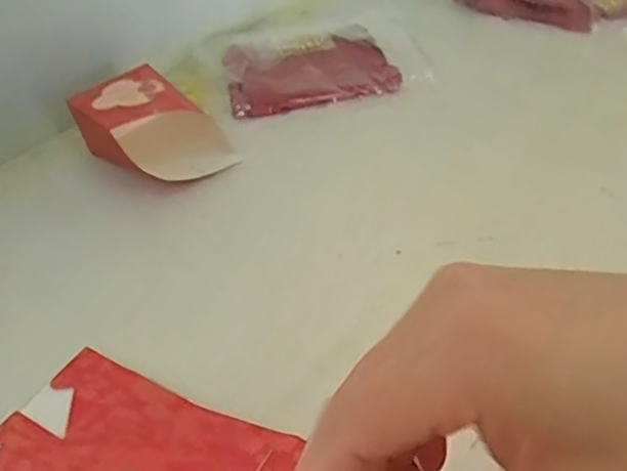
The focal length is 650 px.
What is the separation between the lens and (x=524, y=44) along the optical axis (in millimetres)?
815

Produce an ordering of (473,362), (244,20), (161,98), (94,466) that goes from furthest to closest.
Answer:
(244,20), (161,98), (94,466), (473,362)

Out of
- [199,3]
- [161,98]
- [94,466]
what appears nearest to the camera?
[94,466]

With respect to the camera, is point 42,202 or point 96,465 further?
point 42,202

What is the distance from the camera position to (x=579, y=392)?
14.5 cm

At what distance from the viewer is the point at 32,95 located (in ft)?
2.408

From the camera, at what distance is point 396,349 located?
16.0 centimetres

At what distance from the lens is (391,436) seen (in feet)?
0.499

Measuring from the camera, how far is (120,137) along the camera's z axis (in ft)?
1.946

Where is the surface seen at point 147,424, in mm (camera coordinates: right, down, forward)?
(-112, 127, 437)

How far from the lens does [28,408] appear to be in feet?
1.493

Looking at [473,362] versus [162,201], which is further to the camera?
[162,201]

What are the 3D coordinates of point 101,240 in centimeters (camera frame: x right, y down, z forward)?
(-20.1, 0.4, 61.9)

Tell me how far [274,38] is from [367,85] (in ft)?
0.599

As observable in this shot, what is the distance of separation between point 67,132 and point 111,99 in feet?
0.386

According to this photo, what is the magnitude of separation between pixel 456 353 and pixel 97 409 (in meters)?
0.364

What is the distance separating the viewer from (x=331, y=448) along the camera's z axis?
0.158 metres

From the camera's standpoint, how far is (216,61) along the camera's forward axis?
2.740ft

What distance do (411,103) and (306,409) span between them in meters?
0.405

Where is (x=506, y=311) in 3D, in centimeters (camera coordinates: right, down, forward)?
(4.4, 1.7, 14.7)

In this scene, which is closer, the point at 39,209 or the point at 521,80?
the point at 39,209

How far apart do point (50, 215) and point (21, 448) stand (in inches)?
11.27

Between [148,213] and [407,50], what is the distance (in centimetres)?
37.9
